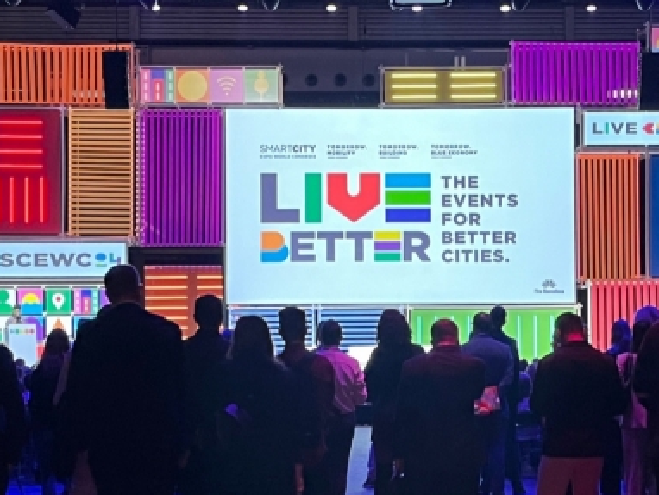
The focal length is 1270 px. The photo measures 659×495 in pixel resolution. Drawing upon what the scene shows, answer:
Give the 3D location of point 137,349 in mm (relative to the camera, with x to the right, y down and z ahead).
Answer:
(-797, 423, 5286)

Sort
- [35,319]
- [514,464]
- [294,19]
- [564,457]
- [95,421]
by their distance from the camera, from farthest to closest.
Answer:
[294,19]
[35,319]
[514,464]
[564,457]
[95,421]

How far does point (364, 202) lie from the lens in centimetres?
1439

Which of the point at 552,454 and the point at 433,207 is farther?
the point at 433,207

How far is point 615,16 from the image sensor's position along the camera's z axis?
1744 cm

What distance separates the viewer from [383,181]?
47.3 ft

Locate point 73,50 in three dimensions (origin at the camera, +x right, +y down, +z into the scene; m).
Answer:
(-2.95, -2.26, 14.84)

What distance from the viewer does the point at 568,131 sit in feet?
47.3

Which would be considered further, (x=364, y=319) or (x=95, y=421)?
(x=364, y=319)

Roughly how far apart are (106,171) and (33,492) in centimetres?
457

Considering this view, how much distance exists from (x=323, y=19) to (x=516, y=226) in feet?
15.9

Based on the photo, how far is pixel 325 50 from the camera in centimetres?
1730

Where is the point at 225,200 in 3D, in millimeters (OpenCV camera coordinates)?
(-1181, -526, 14469)

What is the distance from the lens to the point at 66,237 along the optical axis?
1448cm

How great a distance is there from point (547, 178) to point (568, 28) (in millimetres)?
3911

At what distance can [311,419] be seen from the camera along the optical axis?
568cm

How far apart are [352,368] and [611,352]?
2.52 metres

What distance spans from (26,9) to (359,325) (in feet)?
22.3

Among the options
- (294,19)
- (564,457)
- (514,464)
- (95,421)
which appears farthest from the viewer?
(294,19)

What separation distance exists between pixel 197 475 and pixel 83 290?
28.0 feet

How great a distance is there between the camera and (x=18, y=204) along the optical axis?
575 inches

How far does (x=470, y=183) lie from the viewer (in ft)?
47.1

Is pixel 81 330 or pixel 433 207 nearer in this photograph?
pixel 81 330
